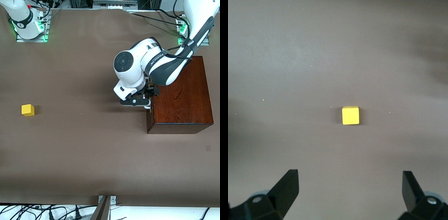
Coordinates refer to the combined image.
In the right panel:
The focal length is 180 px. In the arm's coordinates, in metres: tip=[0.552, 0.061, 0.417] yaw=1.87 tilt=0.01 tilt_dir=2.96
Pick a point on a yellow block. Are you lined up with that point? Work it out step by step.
Yellow block: at (350, 116)
Spot straight below the gripper: (358, 118)
Offset right in the image ≈ -0.024 m
Offset up in the image ≈ 0.005 m
Image right, in the arm's axes = (cos(yaw), sin(yaw)) = (cos(1.87), sin(1.87)) = (-0.295, 0.956)
Image up, in the arm's axes = (-sin(yaw), cos(yaw)) = (-0.956, -0.295)
Move = offset right * image right + offset up * image up = -0.024 * (-0.295, 0.956) + 0.005 * (-0.956, -0.295) = (0.002, -0.024) m
New position = tip + move = (0.552, 0.061) + (0.002, -0.024) = (0.554, 0.037) m
Length of the move = sqrt(0.002^2 + (-0.024)^2) = 0.024 m
Lined up (within 0.02 m)? 0.024 >= 0.02, so no
